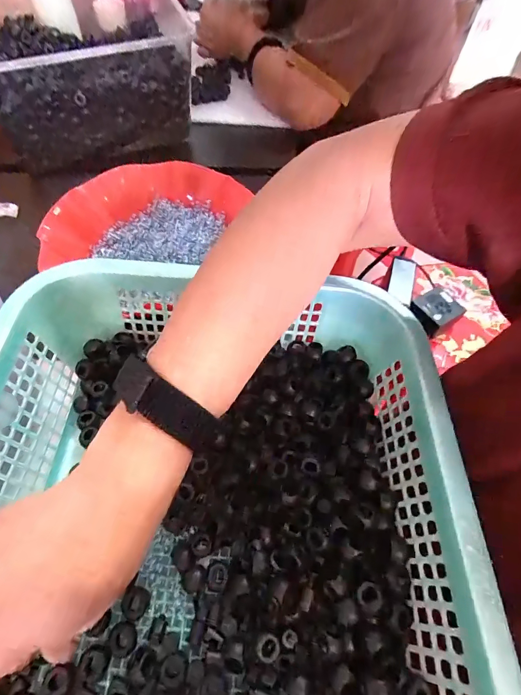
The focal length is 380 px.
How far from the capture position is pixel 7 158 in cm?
52.3

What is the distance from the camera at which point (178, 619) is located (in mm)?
247

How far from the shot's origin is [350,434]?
0.944ft

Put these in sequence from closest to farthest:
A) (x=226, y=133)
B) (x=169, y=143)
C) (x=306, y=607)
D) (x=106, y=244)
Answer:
(x=306, y=607)
(x=106, y=244)
(x=169, y=143)
(x=226, y=133)

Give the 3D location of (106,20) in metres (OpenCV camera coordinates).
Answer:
(-0.329, -0.698, 0.768)

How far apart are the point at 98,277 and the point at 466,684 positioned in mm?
324

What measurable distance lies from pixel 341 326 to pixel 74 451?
23.7 centimetres

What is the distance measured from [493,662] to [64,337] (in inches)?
12.92

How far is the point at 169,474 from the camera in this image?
18.4cm

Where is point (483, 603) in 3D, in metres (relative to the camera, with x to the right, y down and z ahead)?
(0.110, 0.126, 0.195)

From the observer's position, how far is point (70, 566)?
170 mm

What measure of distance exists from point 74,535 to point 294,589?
0.14 m

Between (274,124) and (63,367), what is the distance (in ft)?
1.84

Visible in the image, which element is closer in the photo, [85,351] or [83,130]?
[85,351]

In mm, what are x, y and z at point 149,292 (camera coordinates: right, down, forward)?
(-89, -44, 296)

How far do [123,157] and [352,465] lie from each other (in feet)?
1.78

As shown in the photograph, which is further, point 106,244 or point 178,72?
point 178,72

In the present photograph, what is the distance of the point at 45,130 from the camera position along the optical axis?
48.9 cm

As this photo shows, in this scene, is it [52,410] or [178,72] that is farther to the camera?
[178,72]

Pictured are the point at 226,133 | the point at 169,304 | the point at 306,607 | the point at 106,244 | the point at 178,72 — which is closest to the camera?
the point at 306,607

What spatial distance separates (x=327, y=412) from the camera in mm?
302

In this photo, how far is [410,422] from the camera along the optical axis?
26.0cm

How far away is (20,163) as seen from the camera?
529 mm
